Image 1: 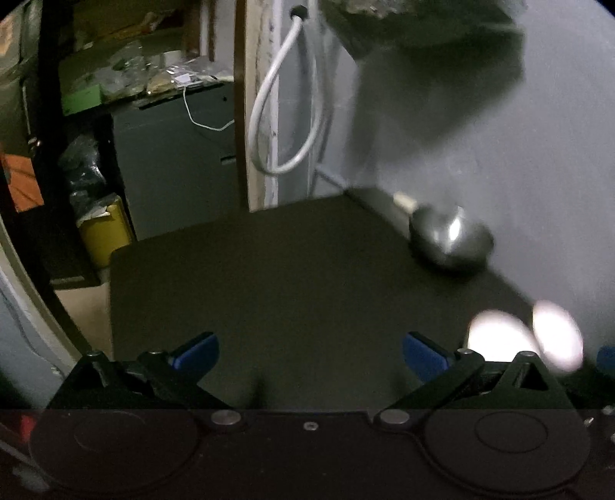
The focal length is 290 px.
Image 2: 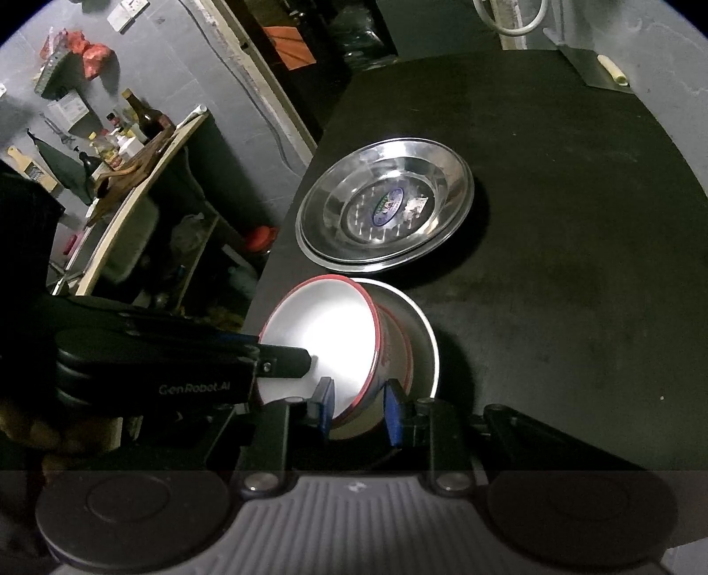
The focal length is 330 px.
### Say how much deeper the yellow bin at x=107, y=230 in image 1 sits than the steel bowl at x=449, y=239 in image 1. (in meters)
0.858 m.

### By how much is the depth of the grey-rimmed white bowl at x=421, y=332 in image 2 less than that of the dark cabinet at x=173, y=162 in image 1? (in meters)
0.720 m.

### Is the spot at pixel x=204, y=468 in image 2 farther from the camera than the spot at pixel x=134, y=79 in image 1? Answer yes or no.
No.

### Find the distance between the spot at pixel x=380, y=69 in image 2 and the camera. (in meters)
0.546 m.

